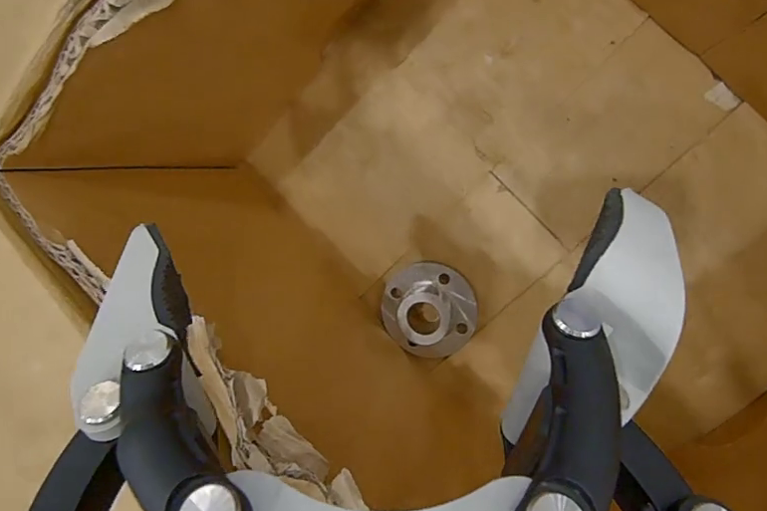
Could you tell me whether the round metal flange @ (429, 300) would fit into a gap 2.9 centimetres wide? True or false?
false
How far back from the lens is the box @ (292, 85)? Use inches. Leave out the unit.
11.3
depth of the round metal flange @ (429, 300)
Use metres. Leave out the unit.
0.276
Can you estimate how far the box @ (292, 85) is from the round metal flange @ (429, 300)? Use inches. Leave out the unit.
5.9
